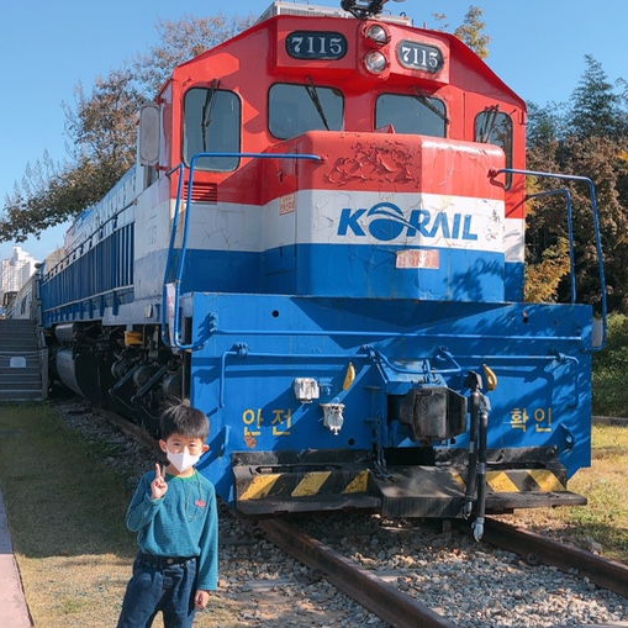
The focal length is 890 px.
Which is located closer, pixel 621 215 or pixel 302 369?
pixel 302 369

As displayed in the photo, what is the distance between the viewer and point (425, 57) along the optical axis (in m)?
7.02

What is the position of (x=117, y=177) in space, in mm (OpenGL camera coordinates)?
(-5863, 4094, -26597)

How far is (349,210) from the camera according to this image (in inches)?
249

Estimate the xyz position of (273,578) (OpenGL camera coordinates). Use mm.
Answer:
(-266, -1725, -5795)

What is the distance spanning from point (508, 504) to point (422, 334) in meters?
1.30

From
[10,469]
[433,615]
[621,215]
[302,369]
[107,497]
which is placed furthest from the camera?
[621,215]

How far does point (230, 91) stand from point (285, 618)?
153 inches

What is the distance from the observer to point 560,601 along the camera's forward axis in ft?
16.8

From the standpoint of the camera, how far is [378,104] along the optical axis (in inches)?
277

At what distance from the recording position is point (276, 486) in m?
5.82

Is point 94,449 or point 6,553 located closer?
point 6,553

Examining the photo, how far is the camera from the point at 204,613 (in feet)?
16.5

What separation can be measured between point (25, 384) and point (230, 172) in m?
13.3

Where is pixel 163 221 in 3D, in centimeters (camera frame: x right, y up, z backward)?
(-120, 74, -711)

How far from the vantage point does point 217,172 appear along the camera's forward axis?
266 inches

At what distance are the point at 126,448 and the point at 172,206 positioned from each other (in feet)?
17.9

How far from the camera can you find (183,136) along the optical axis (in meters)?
6.68

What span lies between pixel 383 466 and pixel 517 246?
225cm

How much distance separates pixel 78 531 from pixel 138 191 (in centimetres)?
351

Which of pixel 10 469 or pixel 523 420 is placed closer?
pixel 523 420

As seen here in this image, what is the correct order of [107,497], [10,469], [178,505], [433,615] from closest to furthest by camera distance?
[178,505] < [433,615] < [107,497] < [10,469]

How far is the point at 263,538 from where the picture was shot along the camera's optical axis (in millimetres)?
6737
